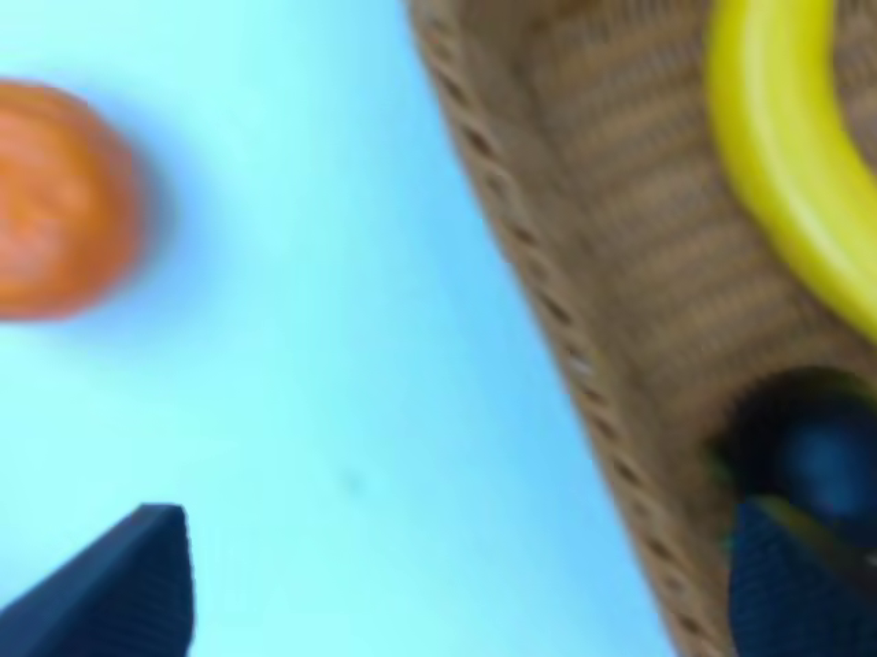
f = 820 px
**What depth does the camera see the shallow light orange-tan wicker basket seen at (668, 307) at?
(1) 52.6 cm
(2) 29.7 cm
(3) 16.8 cm
(4) 9.5 cm**
(2) 29.7 cm

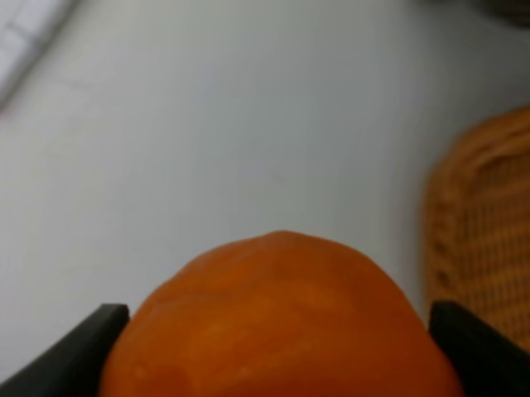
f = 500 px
**What depth does the camera see the tan basket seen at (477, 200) at?
(1) 13.7 cm
(2) 26.2 cm
(3) 7.2 cm
(4) 3.8 cm**
(2) 26.2 cm

